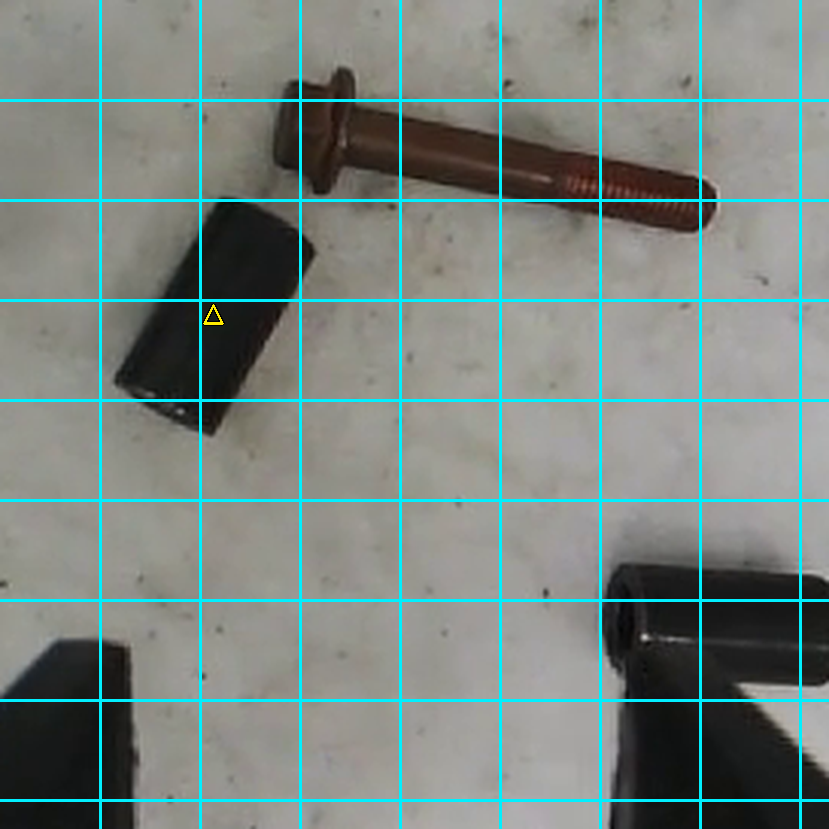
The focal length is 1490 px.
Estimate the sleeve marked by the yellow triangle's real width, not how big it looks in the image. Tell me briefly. I'd put it at 1.7 cm.
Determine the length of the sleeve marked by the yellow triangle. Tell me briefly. 3.5 cm.
